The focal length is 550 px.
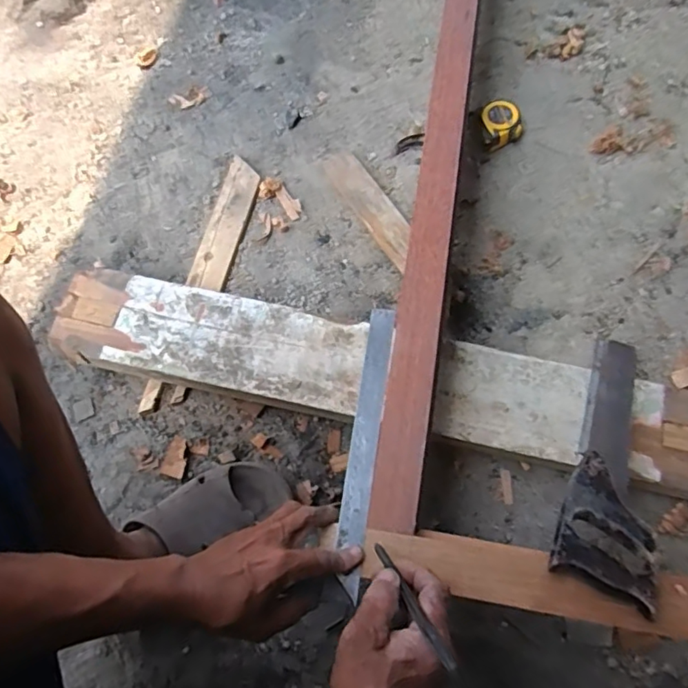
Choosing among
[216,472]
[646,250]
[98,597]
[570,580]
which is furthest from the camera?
[646,250]

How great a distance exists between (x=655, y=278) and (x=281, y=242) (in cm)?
53.6

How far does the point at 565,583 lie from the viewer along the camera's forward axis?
50.3 cm

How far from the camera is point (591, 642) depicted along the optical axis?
0.625 metres

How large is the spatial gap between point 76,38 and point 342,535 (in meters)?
0.978

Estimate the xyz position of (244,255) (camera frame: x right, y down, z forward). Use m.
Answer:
(-0.149, -0.132, 0.821)

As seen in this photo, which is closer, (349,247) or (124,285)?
(124,285)

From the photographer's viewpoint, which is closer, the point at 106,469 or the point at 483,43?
the point at 106,469

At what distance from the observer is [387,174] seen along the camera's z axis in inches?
33.69

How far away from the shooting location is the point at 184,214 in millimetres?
855

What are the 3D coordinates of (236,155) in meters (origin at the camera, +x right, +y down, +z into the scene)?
(-0.170, -0.299, 0.873)

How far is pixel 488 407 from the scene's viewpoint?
0.670 meters

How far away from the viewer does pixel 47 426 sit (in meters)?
0.428

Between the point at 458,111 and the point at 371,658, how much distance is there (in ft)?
2.041

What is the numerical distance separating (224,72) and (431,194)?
0.519 m

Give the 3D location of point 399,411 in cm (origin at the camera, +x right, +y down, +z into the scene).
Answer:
(5.7, 7.0, 56.5)

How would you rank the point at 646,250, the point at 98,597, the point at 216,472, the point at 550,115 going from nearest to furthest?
the point at 98,597 < the point at 216,472 < the point at 646,250 < the point at 550,115

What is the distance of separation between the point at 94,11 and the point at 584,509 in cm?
112.4

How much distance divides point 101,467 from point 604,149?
87.2cm

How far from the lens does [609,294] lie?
768 millimetres

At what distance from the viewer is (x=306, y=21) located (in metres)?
0.994

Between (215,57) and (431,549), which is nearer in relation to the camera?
(431,549)

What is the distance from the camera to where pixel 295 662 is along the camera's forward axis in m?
0.651
